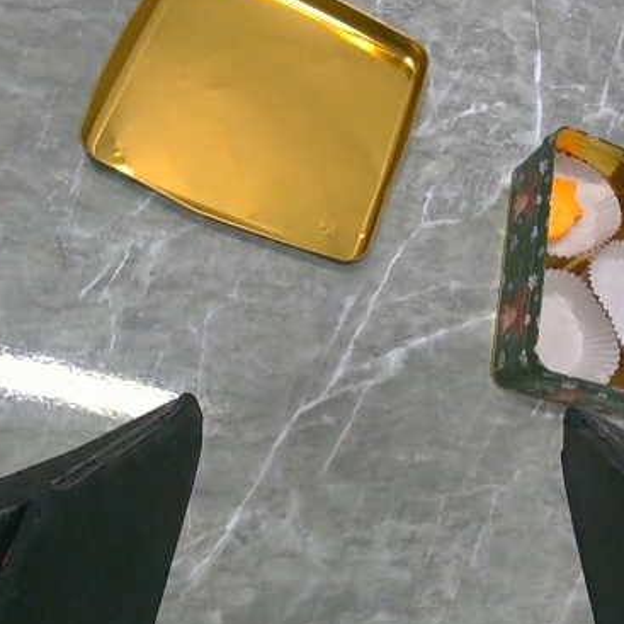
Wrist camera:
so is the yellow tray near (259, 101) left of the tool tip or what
Yes

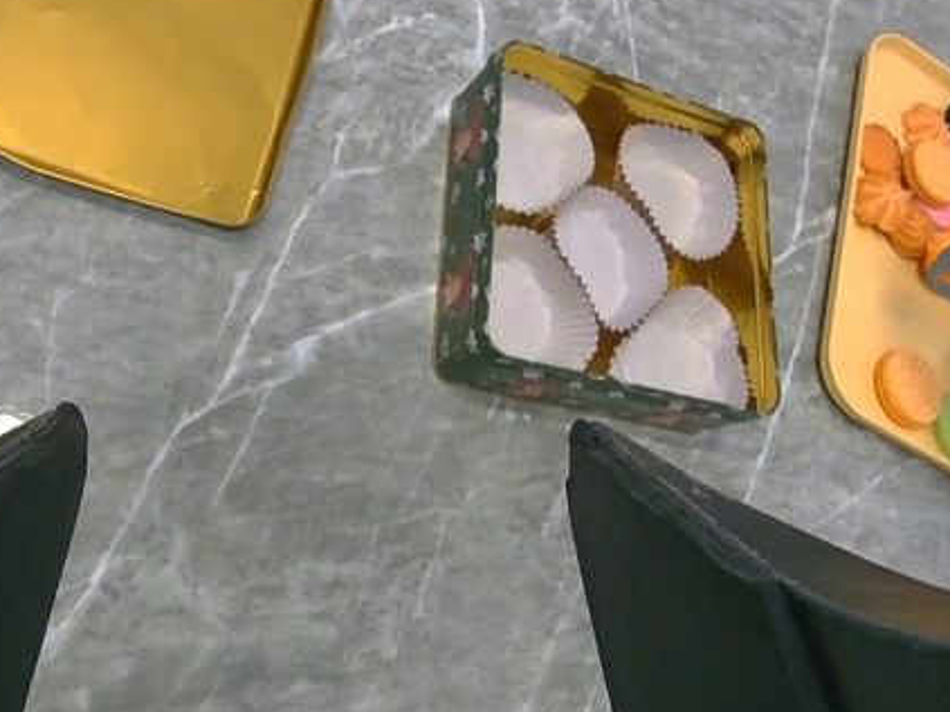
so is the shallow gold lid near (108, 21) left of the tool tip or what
Yes

